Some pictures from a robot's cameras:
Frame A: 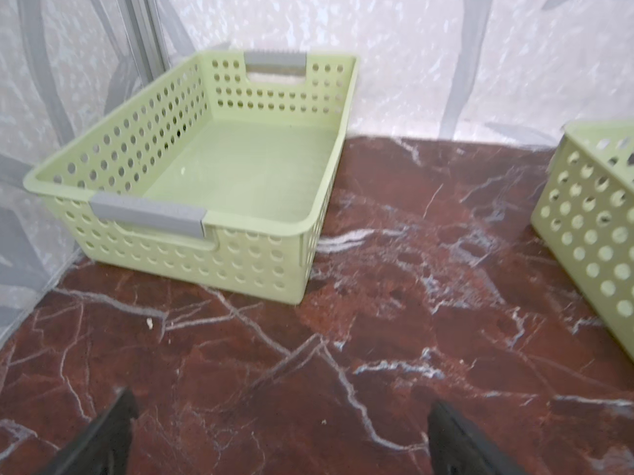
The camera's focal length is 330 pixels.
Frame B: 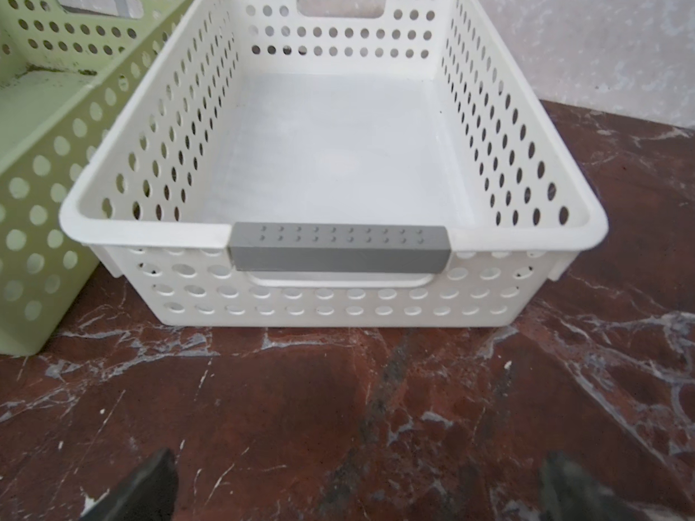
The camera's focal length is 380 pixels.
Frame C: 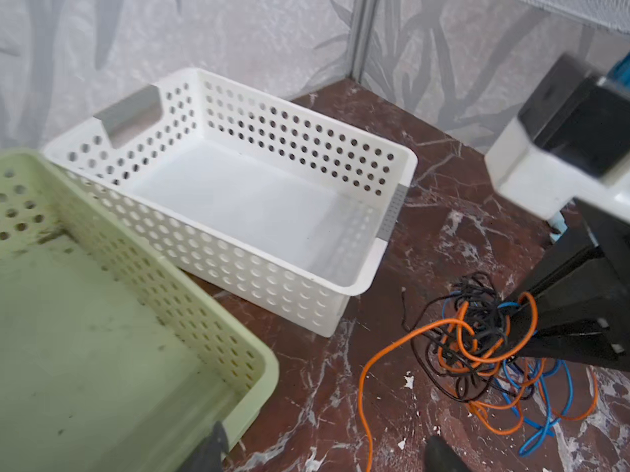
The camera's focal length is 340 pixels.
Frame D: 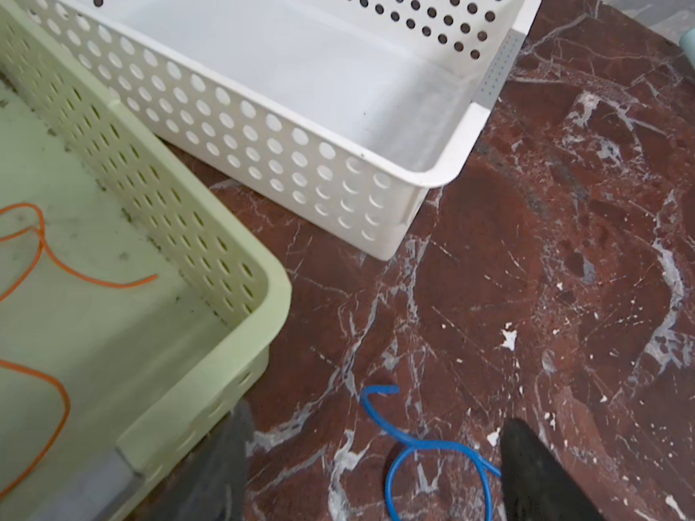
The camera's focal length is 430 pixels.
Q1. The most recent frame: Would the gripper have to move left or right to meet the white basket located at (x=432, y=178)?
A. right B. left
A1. A.

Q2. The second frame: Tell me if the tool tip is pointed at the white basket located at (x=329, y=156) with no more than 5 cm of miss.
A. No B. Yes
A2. B.

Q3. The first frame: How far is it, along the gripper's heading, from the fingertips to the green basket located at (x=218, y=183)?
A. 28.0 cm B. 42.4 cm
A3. A.

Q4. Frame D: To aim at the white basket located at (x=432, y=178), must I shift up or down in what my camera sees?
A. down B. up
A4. B.

